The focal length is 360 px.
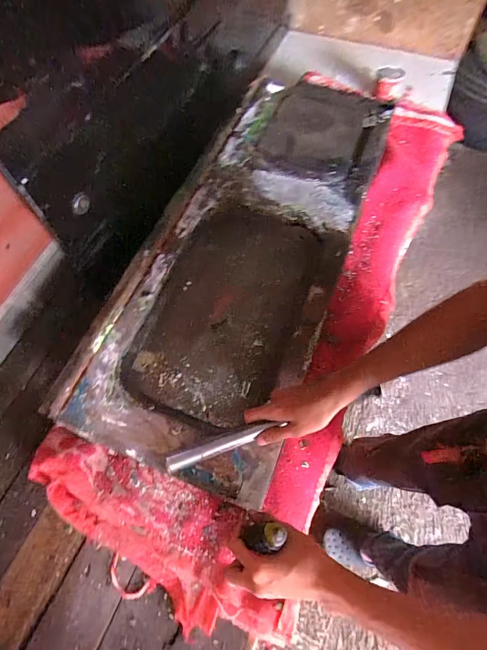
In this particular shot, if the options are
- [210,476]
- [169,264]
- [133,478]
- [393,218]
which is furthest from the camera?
[393,218]

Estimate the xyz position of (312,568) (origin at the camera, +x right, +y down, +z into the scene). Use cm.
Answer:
(7.8, 27.2, 40.5)

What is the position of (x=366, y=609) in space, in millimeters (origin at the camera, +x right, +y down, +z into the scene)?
(126, 291, 369)

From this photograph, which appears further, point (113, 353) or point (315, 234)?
point (315, 234)

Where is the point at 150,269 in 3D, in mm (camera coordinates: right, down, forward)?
(-182, -109, 705)

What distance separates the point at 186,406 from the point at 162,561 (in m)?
0.232

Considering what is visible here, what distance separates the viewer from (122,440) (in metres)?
0.569

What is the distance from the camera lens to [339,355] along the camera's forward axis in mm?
707

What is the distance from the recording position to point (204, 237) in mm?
733

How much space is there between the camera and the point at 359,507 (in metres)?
1.173

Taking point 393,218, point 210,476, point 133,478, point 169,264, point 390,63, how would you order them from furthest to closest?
1. point 390,63
2. point 393,218
3. point 169,264
4. point 133,478
5. point 210,476

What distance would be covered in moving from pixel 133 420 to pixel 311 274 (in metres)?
0.421

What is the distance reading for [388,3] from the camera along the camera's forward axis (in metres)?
1.127

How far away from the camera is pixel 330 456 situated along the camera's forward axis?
627 mm

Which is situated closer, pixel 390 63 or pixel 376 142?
pixel 376 142

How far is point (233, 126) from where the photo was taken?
877 millimetres

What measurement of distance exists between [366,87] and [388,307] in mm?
714

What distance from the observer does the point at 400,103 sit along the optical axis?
1.004 m

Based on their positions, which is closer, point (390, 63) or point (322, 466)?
point (322, 466)

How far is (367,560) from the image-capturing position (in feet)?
3.488

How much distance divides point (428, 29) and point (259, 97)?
602 mm

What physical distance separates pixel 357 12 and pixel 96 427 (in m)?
1.456

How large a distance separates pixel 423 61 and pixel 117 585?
4.965 ft
